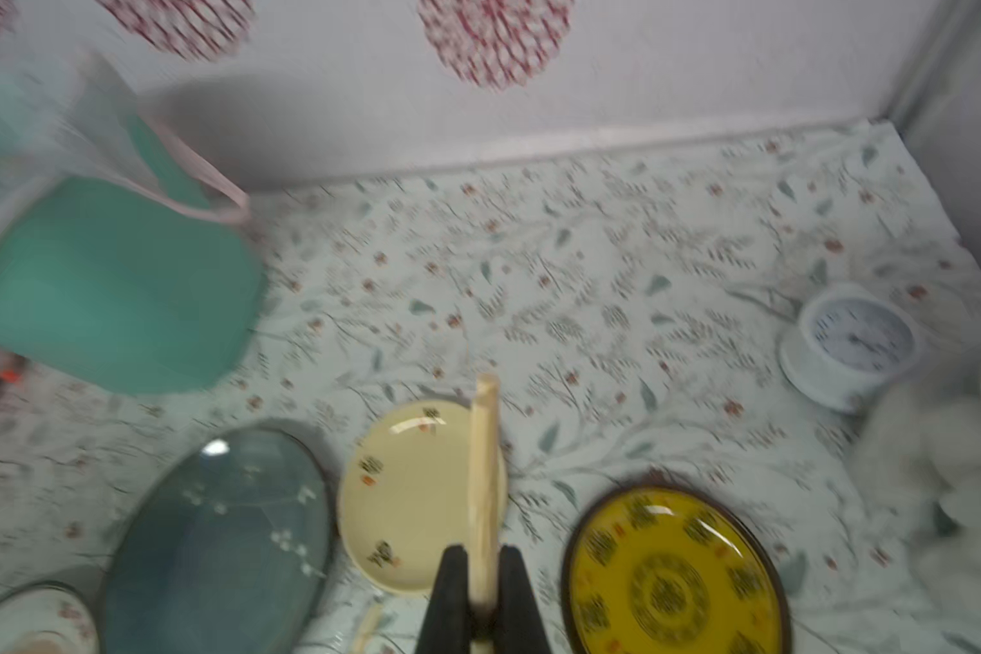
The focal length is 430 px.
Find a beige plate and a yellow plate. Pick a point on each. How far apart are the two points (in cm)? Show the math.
Beige plate: at (403, 517), depth ~ 38.4 cm
Yellow plate: at (674, 603), depth ~ 31.9 cm
Difference in the image plane ~ 21.4 cm
Depth difference = 38.4 - 31.9 = 6.5 cm
Straight-line distance = sqrt(difference in the image plane**2 + depth difference**2) = sqrt(21.4**2 + 6.5**2) = 22.4 cm
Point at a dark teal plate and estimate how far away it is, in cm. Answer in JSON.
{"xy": [214, 579], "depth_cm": 38.3}
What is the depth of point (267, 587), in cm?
37.0
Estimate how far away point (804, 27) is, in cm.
50.2
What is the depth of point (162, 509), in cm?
41.3
